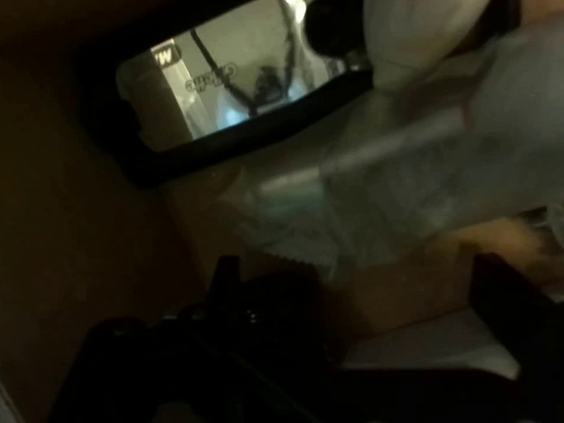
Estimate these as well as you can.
Is the point at <185, 181> located more distant from the camera compared to the point at <356, 61>?
yes
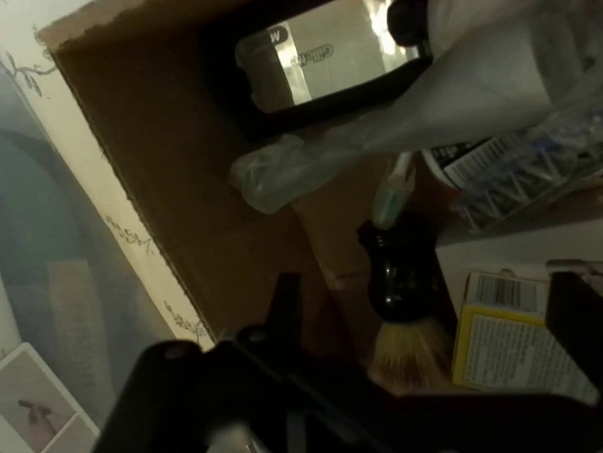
Is the point at <592, 234> located more distant from the camera compared to the point at <155, 394>?
yes
